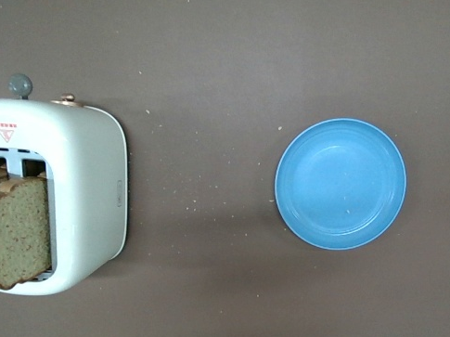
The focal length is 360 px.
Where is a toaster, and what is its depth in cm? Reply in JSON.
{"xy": [63, 138], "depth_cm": 38.4}
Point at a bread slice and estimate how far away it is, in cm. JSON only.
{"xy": [12, 226], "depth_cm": 36.1}
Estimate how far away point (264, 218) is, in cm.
57.2
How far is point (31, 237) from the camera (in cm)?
38.7
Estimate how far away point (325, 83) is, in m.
0.529
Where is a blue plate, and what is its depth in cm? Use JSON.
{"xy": [340, 178], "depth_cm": 55.5}
